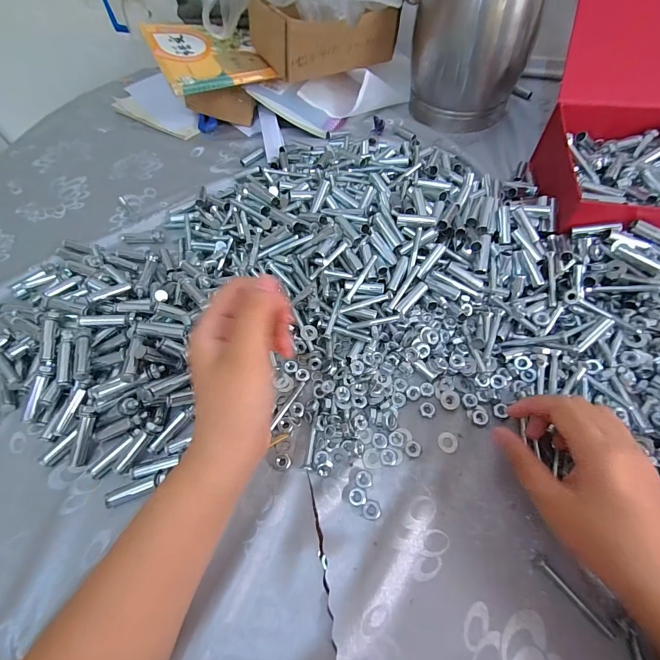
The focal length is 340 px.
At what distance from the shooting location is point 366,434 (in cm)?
29.7

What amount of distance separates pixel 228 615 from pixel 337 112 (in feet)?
2.036

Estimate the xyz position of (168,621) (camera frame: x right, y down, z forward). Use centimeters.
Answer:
(-9.8, 17.7, 20.8)

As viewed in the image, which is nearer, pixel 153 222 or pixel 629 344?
pixel 629 344

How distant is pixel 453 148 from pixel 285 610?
1.806 feet

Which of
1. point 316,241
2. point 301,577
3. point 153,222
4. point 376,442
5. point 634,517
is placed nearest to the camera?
point 634,517

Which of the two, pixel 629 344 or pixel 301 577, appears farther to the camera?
pixel 629 344

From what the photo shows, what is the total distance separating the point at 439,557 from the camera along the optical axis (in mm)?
250

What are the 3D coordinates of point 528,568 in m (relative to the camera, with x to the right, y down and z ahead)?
(0.141, 0.169, 0.242)

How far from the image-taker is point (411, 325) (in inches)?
12.95

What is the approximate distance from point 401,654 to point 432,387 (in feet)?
0.617

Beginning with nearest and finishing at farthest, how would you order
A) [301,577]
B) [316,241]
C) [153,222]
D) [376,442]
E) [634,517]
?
1. [634,517]
2. [301,577]
3. [376,442]
4. [316,241]
5. [153,222]

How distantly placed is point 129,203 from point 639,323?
0.608 m

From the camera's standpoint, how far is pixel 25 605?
0.250 m

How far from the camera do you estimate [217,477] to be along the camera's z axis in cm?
19.1

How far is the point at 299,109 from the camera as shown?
52.3cm

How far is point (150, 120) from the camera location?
1.916 ft

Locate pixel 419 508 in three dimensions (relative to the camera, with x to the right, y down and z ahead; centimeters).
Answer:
(6.9, 13.8, 26.5)

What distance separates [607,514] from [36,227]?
0.665m

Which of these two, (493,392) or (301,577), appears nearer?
(301,577)

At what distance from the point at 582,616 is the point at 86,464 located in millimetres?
391

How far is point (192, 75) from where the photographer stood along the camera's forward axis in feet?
1.613

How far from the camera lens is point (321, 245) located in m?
0.352
